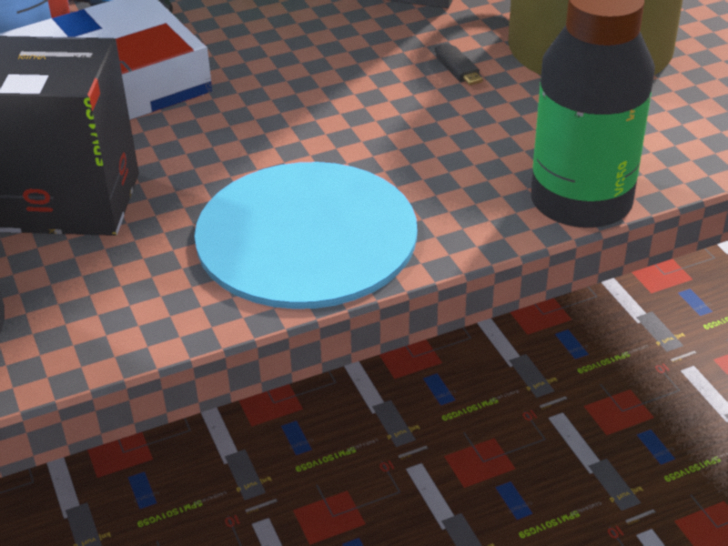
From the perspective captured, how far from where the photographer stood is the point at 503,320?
1.388m

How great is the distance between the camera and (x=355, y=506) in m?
1.192

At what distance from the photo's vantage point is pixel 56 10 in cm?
63.9

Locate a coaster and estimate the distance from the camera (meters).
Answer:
(306, 235), 0.527 meters

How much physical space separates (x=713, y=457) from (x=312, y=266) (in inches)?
32.81

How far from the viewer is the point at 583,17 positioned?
1.572ft

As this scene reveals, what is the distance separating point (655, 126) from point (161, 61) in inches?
9.61

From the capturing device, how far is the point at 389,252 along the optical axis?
0.517m

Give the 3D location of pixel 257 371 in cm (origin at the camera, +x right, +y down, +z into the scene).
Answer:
(-4.3, 4.0, 49.2)

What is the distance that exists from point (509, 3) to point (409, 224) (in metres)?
0.213

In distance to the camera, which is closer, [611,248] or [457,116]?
[611,248]

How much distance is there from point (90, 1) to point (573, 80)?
316mm

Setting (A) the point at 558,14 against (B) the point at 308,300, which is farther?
(A) the point at 558,14

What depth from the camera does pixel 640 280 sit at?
1.435 meters

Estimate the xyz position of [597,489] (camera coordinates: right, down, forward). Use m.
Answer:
(0.232, 0.214, 1.202)

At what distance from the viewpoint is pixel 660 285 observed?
142.9 centimetres

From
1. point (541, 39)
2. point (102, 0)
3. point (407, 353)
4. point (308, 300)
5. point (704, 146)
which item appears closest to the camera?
point (308, 300)

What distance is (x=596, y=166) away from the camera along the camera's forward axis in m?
0.512
